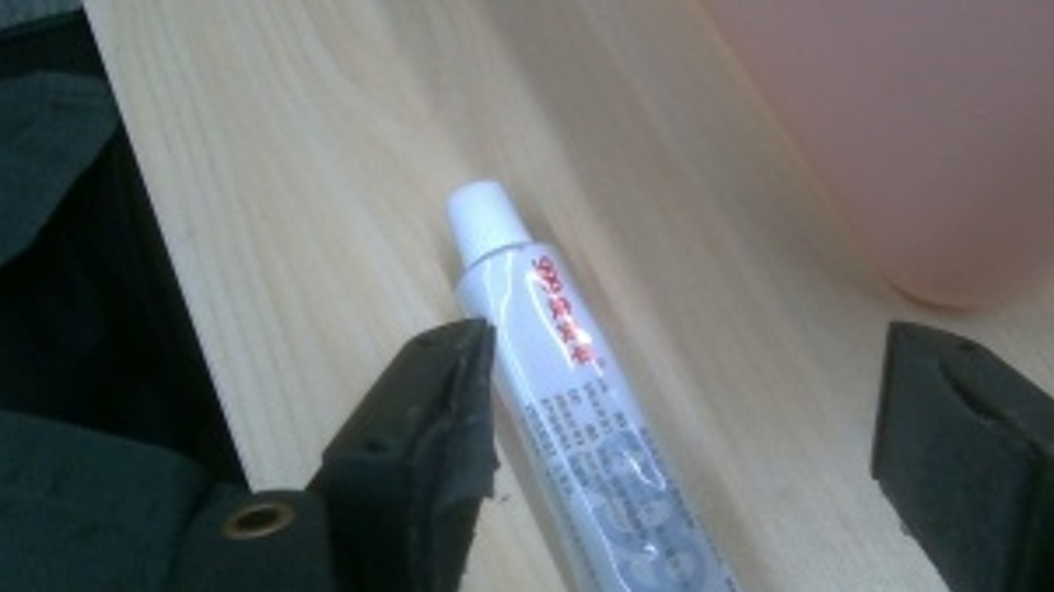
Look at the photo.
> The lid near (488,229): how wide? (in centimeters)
Maybe 1.2cm.
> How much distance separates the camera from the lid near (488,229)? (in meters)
I'd estimate 0.144m.
